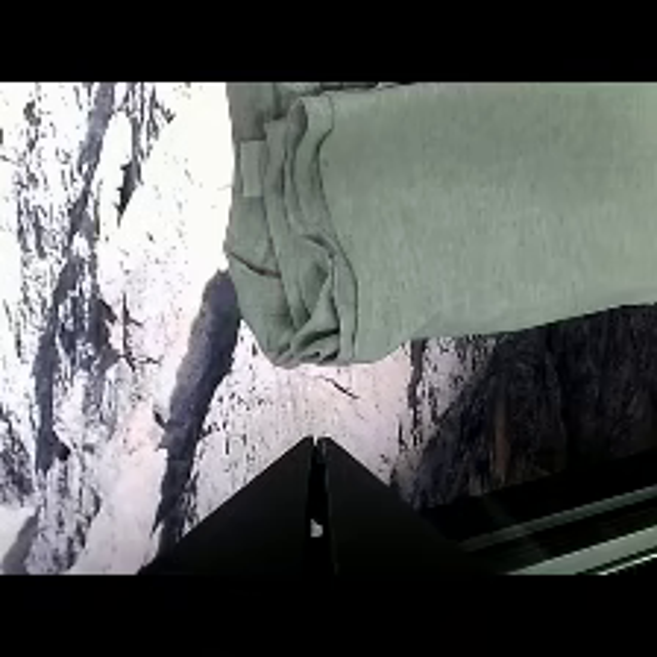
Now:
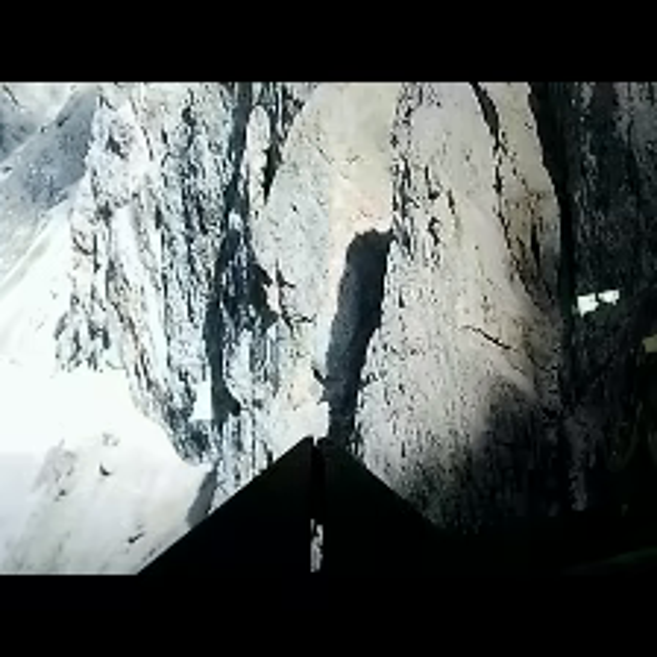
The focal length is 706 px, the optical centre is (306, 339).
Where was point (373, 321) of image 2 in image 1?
[224, 365]
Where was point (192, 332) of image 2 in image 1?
[19, 368]
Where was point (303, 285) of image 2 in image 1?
[152, 324]
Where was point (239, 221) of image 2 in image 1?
[84, 246]
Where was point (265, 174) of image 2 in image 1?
[120, 194]
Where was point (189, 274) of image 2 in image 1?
[20, 302]
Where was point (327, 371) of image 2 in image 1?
[169, 414]
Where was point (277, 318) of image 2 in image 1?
[118, 358]
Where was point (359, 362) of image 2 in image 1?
[203, 407]
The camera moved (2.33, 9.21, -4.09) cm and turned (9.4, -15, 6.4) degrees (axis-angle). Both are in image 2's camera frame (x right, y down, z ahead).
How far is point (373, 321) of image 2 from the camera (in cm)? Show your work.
In image 1: (224, 365)
Lens distortion: small
Corrected for the turn = (224, 365) rotated by (-9.4, 15, -6.4) degrees = (420, 482)
Shift in y = 482 - 321 = 161 px
Pixels from centre = 482 - 339 = 143 px
Depth = (focal length * move down - pixels from centre * move ahead) / shift = (706 * 9.21 - 143 * (-4.09)) / 161 = (6502.26 - (-584.87)) / 161 = 7087.13 / 161 = 44.0 cm
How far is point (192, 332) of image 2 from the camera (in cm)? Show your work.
In image 1: (19, 368)
Lens distortion: small
Corrected for the turn = (19, 368) rotated by (-9.4, 15, -6.4) degrees = (225, 501)
Shift in y = 501 - 332 = 169 px
Pixels from centre = 501 - 339 = 162 px
Depth = (focal length * move down - pixels from centre * move ahead) / shift = (706 * 9.21 - 162 * (-4.09)) / 169 = (6502.26 - (-662.58)) / 169 = 7164.84 / 169 = 42.4 cm
